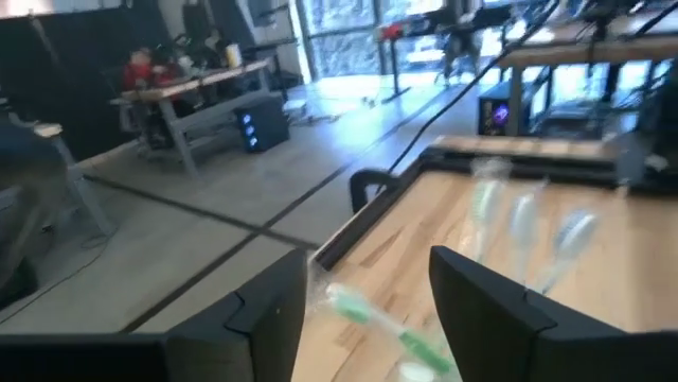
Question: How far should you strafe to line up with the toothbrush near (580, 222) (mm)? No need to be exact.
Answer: For the toothbrush near (580, 222): 141 millimetres to the right.

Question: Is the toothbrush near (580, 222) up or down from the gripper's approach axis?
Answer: To aim directly at the toothbrush near (580, 222), the end effector must shift, in its own frame, down.

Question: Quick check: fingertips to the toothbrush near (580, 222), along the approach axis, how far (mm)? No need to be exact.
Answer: It's 101 millimetres.

